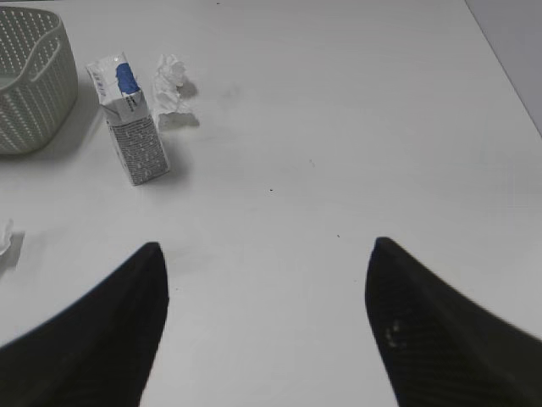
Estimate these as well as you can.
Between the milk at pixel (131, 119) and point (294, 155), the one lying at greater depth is point (294, 155).
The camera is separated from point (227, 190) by 39.8 cm.
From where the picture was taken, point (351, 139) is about 43.5 cm away.
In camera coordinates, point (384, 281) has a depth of 10.5 cm.
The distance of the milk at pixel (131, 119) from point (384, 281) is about 29.4 cm.
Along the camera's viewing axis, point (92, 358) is 7.4 cm out.
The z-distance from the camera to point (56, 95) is 41.8 cm.
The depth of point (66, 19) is 59.1 cm.
